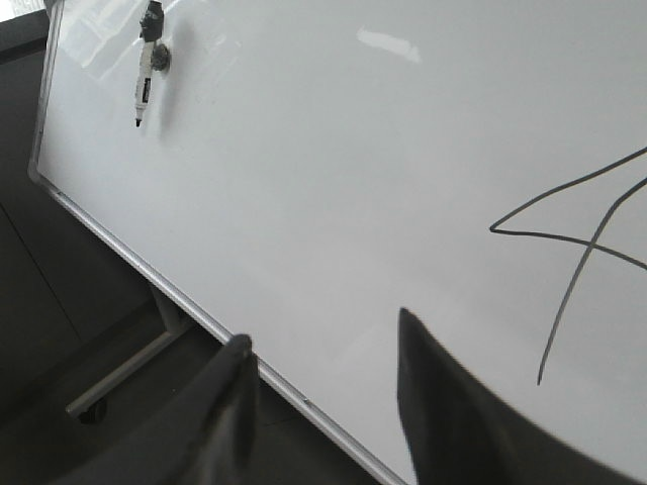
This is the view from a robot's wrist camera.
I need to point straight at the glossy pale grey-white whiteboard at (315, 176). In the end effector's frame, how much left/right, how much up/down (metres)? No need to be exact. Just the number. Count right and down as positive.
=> -0.01, 0.04
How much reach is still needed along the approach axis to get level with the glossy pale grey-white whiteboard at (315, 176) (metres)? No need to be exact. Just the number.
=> 0.35
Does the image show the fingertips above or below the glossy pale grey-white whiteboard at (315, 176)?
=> Below.
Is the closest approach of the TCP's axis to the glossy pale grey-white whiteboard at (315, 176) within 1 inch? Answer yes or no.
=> No.
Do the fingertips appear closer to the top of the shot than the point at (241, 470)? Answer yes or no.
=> Yes.
